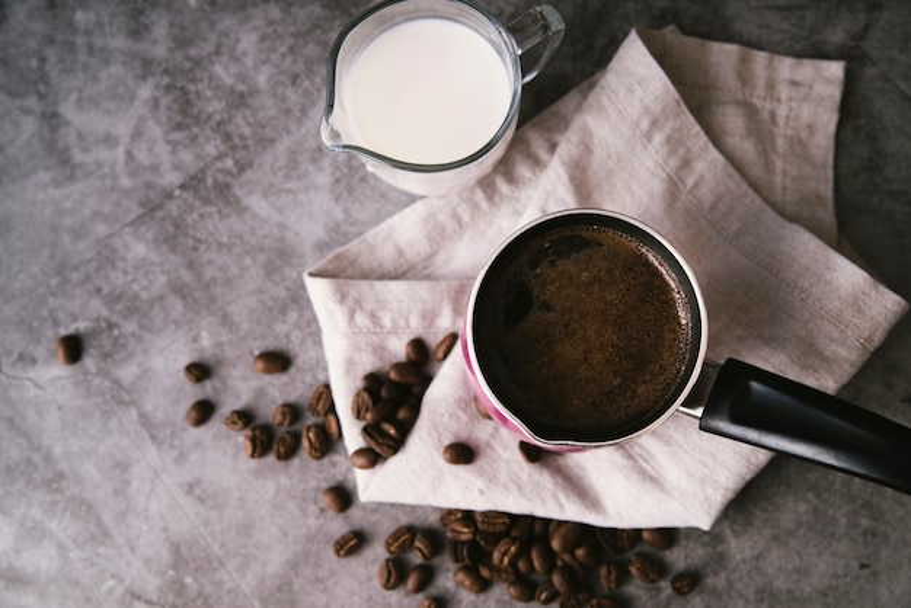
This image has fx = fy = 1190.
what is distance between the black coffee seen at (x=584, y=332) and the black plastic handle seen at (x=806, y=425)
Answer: approx. 0.089m
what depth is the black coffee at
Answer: approx. 0.443m
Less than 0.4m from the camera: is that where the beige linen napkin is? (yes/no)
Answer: no
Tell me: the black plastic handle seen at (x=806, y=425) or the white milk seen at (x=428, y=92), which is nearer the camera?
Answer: the black plastic handle
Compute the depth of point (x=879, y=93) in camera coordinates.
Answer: approx. 0.522m
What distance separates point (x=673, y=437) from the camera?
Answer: approx. 0.489m
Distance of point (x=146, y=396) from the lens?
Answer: approx. 0.532m
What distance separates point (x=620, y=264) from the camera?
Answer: approx. 0.445m
